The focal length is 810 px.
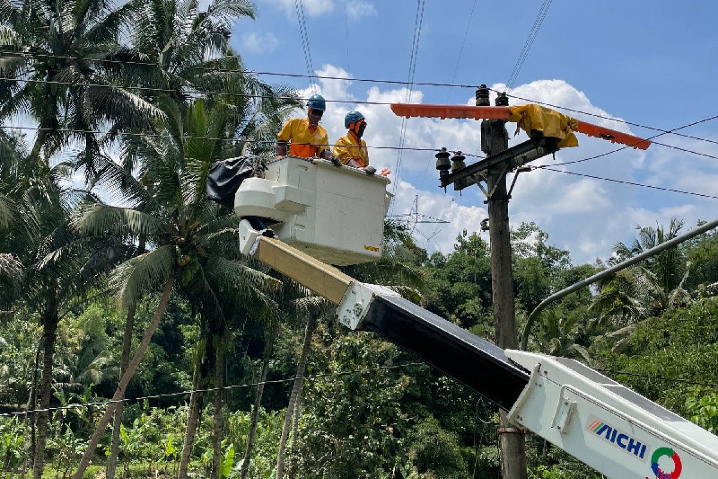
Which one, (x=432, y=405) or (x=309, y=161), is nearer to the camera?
(x=309, y=161)

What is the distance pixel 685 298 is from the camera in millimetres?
25328

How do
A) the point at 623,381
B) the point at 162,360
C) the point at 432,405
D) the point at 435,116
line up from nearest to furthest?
the point at 435,116, the point at 623,381, the point at 432,405, the point at 162,360

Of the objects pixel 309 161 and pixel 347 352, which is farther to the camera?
pixel 347 352

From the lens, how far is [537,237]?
4856 centimetres

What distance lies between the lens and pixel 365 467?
20016 millimetres

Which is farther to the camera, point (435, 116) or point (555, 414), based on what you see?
point (435, 116)

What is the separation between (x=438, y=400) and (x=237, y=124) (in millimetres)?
13639

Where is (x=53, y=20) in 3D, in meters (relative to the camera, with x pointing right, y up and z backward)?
(-7.58, 5.43, -20.09)

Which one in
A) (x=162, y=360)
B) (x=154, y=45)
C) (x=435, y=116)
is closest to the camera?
(x=435, y=116)

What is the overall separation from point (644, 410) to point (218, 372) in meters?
18.2

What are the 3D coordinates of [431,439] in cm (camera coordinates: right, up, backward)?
(228, -633, -2559)

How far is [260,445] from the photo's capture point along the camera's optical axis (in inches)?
1232

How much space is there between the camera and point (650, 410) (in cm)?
445

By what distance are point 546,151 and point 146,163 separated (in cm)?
1055

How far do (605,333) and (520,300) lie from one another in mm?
6239

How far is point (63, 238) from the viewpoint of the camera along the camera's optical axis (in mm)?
18297

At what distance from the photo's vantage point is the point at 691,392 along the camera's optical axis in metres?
13.9

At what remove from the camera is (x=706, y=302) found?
55.5ft

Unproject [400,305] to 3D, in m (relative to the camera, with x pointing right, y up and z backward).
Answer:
(0.26, -0.42, -5.16)

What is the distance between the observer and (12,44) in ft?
64.3

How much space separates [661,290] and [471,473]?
30.3ft

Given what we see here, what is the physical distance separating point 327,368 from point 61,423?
66.9ft
